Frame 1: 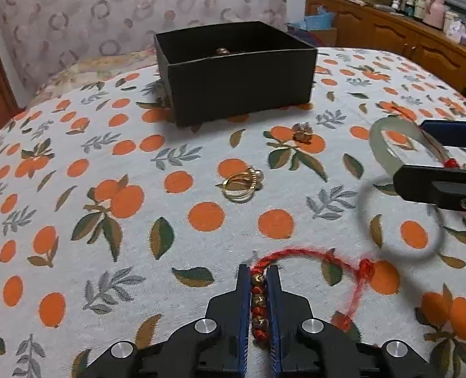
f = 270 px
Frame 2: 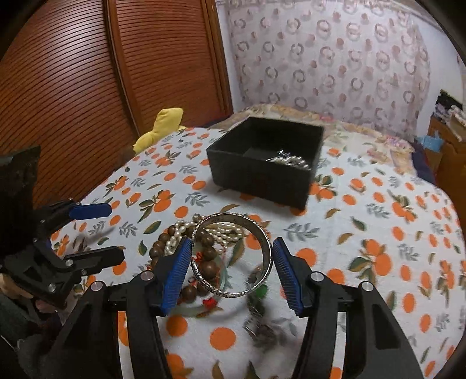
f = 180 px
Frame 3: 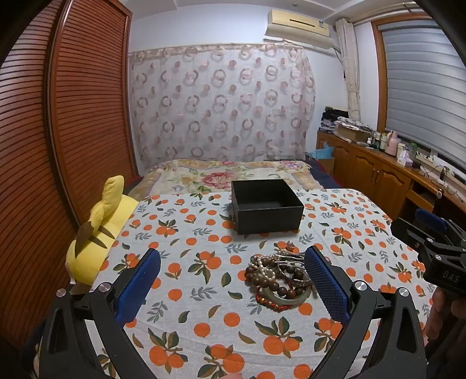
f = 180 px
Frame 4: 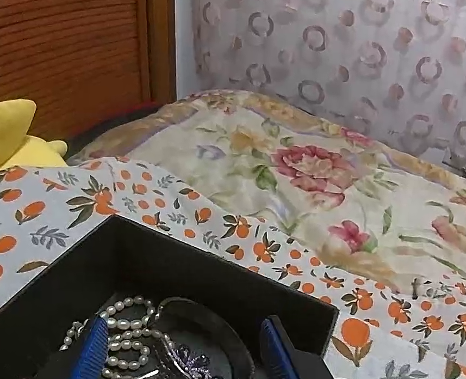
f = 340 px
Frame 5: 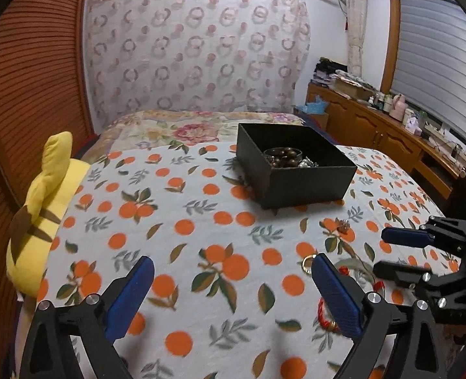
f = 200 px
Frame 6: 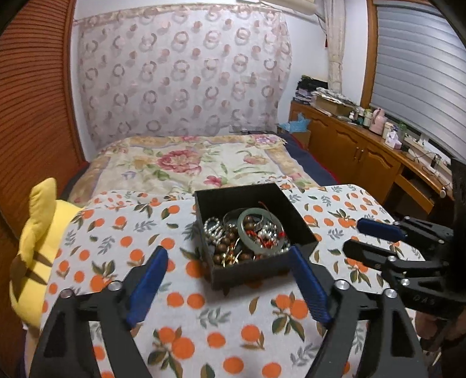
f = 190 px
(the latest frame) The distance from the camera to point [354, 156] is 131.8 cm.
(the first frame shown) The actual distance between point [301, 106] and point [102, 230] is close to 19.8 cm.
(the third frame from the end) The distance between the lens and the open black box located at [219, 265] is 15.3 cm.
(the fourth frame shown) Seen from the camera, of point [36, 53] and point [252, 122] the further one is point [252, 122].
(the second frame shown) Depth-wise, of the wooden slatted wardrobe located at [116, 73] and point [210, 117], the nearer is the wooden slatted wardrobe located at [116, 73].
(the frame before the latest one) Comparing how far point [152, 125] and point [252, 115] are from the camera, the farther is point [252, 115].
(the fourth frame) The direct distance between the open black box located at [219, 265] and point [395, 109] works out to 187.0 cm.
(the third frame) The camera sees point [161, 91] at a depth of 174.8 cm.
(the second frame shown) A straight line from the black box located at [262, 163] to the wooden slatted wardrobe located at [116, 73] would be 86.8 cm long.
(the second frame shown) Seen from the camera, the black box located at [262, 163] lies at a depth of 18.3 cm.
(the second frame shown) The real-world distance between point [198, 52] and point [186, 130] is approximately 87.6 cm.
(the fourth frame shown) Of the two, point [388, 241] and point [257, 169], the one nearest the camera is point [388, 241].
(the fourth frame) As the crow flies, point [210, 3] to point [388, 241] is 179.0 cm.
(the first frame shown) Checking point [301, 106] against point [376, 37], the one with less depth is point [301, 106].
